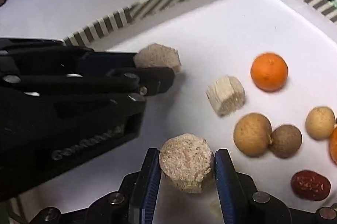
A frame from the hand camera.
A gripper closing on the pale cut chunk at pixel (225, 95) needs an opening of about 2.6 centimetres.
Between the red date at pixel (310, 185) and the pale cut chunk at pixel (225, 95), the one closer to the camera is the red date.
